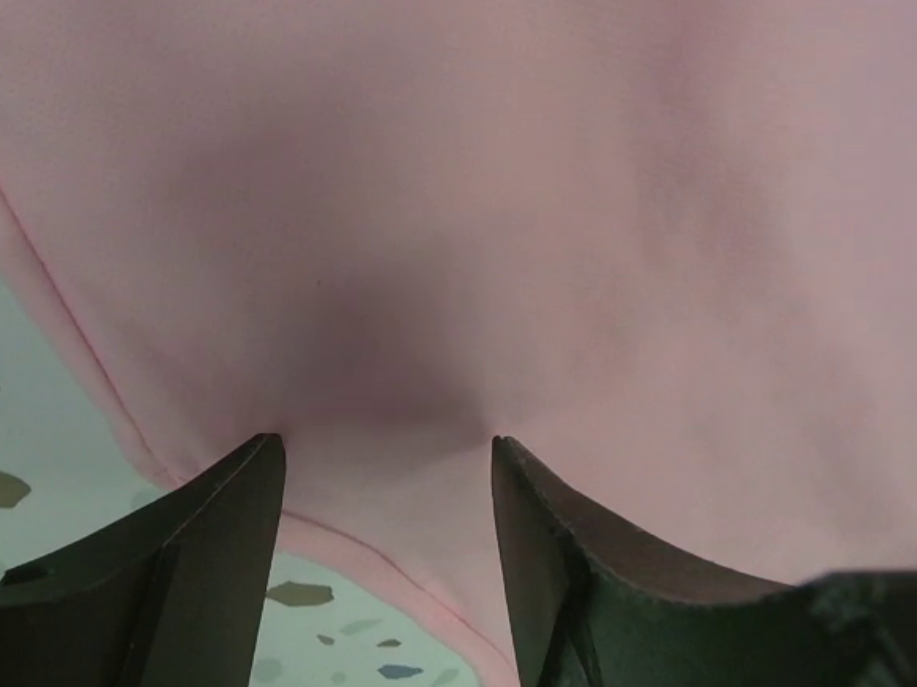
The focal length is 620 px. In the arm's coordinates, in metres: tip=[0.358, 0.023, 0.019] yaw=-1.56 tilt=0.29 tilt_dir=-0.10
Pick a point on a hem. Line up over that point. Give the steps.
Hem: at (59, 314)
Spot straight below the gripper: (385, 415)
Gap right in the image ≈ -0.072 m
Gap up in the image ≈ 0.032 m
Image right, in the arm's axes = (cos(yaw), sin(yaw)) = (cos(-1.56), sin(-1.56)) = (0.011, -1.000)
Image up, in the arm's axes = (-sin(yaw), cos(yaw)) = (1.000, 0.011)
Move = gap right * image right + gap up * image up = -0.072 * (0.011, -1.000) + 0.032 * (1.000, 0.011) = (0.031, 0.072) m
New position = tip + move = (0.358, 0.023) + (0.031, 0.072) = (0.389, 0.095) m
Distance to move = sqrt(0.031^2 + 0.072^2) = 0.078 m
Already lined up (within 0.02 m)? 0.078 >= 0.02, so no
